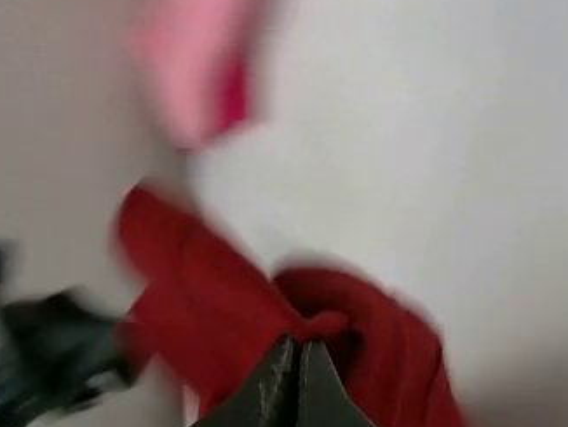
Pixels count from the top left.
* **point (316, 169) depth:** 65 cm
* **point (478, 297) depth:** 45 cm
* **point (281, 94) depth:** 73 cm
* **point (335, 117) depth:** 63 cm
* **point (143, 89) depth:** 84 cm
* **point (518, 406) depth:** 41 cm
